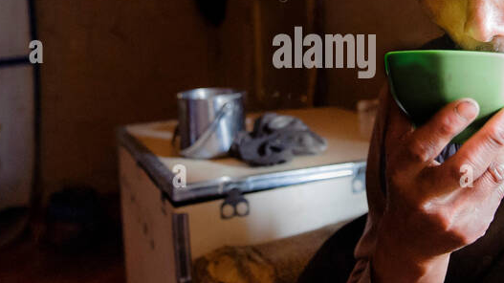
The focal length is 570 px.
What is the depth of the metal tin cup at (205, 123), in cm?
158.2
